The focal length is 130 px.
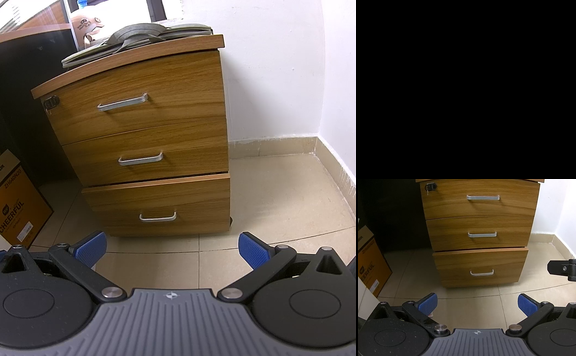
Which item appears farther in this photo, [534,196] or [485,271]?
[485,271]

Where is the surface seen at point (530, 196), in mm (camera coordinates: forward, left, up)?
(343, -212, 246)

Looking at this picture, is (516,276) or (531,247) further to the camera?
(531,247)

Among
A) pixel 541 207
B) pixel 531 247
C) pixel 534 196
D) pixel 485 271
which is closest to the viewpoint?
pixel 534 196

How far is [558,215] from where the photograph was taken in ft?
2.627

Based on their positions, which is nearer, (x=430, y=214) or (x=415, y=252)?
(x=430, y=214)

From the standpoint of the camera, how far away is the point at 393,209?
2.365ft

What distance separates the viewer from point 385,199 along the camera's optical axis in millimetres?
656

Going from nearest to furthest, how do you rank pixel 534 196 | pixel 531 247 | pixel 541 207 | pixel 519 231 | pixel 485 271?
pixel 534 196, pixel 519 231, pixel 485 271, pixel 541 207, pixel 531 247

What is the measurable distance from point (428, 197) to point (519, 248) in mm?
402

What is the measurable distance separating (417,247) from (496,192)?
80.8 centimetres

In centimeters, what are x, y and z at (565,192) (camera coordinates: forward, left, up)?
(63.6, -78.3, 61.8)

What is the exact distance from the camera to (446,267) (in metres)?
0.542

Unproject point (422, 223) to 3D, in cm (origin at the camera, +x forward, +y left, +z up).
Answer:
(81.9, 32.0, 31.2)

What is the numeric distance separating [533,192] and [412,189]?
0.709 m

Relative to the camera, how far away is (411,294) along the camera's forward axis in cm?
67.8

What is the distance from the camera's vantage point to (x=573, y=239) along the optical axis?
703 mm

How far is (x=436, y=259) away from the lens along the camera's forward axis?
50.9 centimetres

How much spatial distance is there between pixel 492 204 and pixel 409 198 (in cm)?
61.2

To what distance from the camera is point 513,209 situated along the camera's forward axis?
1.271 ft

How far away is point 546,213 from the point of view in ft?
2.643

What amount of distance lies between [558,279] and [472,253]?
642 mm

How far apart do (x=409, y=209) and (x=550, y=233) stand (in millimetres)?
1181
